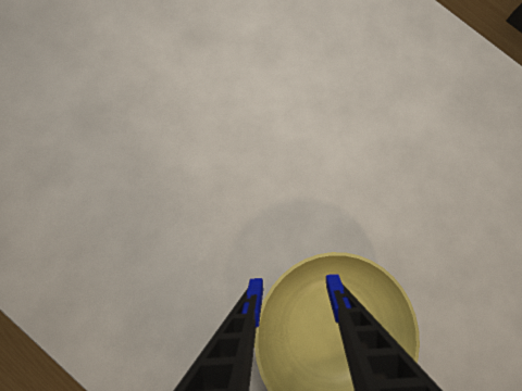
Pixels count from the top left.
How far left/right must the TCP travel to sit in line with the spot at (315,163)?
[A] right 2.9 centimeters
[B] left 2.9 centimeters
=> [A]
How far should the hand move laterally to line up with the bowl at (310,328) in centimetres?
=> Right 1.9 centimeters
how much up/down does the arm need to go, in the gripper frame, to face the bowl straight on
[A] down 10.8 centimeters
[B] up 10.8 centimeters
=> [A]
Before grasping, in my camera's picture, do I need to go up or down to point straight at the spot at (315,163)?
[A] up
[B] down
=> [A]
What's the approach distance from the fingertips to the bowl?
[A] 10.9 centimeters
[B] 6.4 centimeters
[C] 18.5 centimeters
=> [A]
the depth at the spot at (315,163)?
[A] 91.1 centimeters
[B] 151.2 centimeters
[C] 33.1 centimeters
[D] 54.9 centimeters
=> [C]
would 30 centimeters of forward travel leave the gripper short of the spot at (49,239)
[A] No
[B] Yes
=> [A]
